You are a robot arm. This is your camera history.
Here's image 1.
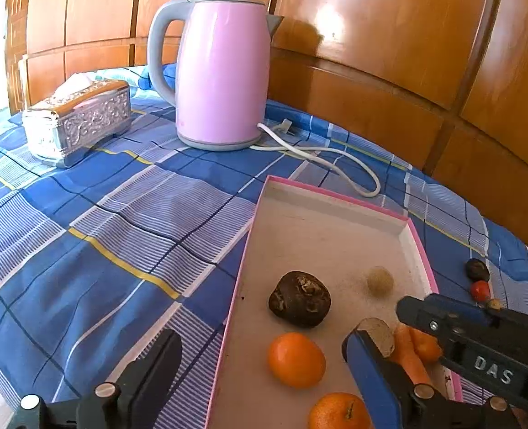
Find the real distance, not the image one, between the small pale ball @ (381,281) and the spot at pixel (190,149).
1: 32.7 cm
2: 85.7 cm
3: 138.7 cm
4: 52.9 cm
1
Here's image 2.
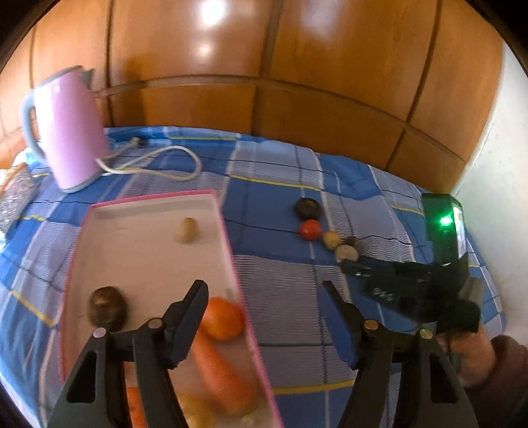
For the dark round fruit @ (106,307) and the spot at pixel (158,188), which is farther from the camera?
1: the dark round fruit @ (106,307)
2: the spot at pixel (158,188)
2
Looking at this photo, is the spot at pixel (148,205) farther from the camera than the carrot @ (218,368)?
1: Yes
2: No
1
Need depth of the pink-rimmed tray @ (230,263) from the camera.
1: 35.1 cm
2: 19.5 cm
2
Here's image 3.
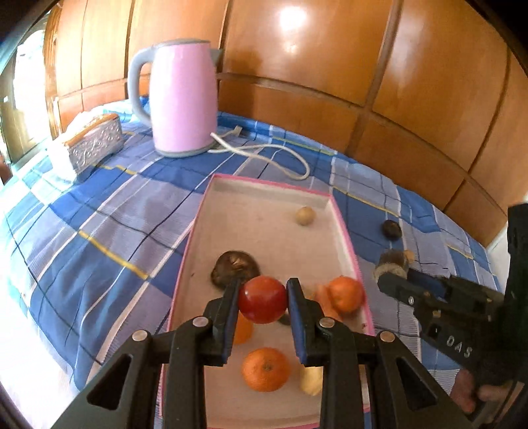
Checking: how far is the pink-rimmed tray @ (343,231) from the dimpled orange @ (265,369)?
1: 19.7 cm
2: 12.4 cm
1
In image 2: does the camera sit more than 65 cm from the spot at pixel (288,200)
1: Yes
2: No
2
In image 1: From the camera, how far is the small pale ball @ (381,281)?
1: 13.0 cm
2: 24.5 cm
2
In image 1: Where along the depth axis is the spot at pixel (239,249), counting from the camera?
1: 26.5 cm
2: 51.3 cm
1
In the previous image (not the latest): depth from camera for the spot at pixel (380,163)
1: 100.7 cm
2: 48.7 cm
2
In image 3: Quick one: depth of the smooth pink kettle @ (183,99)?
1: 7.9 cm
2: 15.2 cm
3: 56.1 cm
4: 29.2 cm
4
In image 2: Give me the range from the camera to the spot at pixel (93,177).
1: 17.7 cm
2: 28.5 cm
2
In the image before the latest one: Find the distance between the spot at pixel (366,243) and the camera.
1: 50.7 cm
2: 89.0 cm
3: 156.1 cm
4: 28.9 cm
4
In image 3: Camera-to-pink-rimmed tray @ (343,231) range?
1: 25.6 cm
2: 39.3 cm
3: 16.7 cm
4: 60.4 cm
1
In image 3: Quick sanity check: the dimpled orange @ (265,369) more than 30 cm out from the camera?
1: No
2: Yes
1
